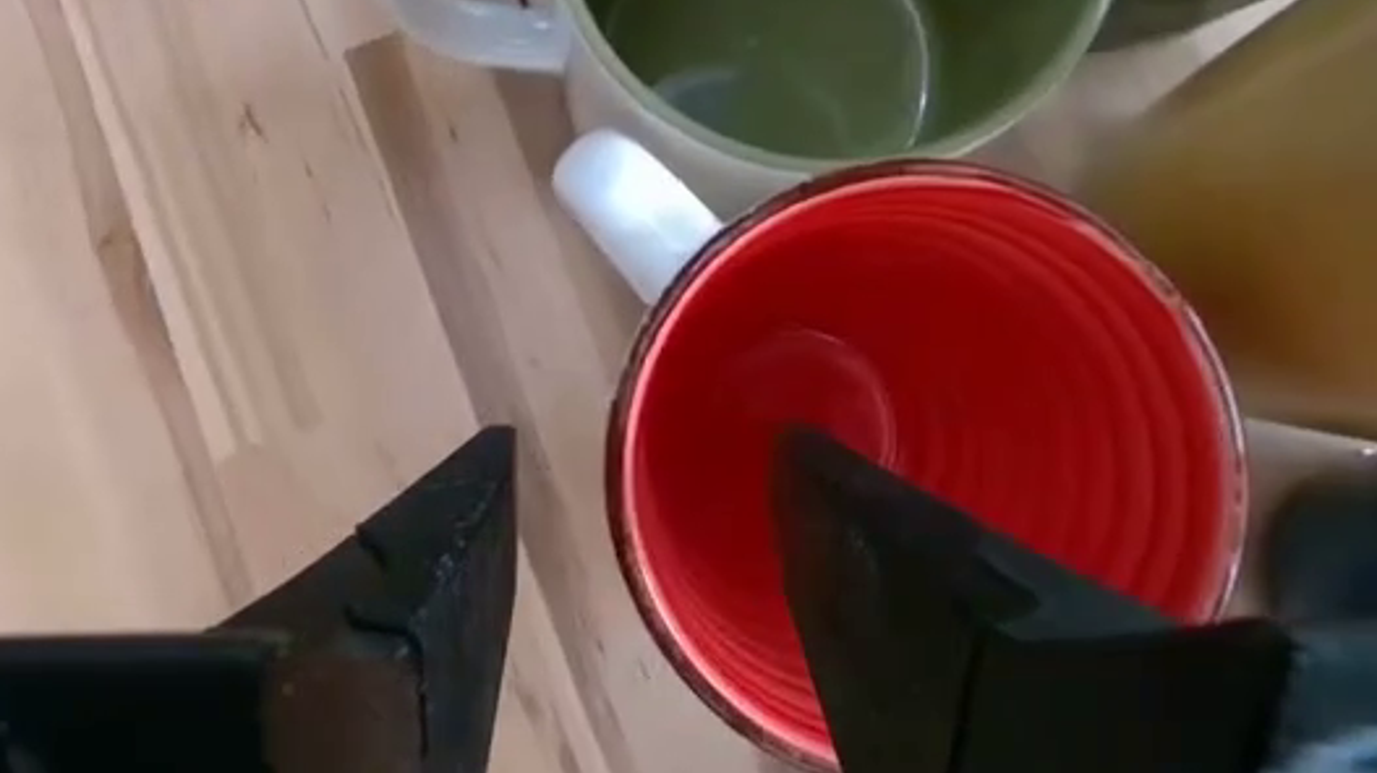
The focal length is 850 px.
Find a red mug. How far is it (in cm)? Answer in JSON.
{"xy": [947, 471], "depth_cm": 16.4}
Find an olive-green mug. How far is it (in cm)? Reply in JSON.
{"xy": [842, 1], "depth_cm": 21.7}
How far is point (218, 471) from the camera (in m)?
0.28
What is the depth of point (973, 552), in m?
0.07
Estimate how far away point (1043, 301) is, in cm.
13.4
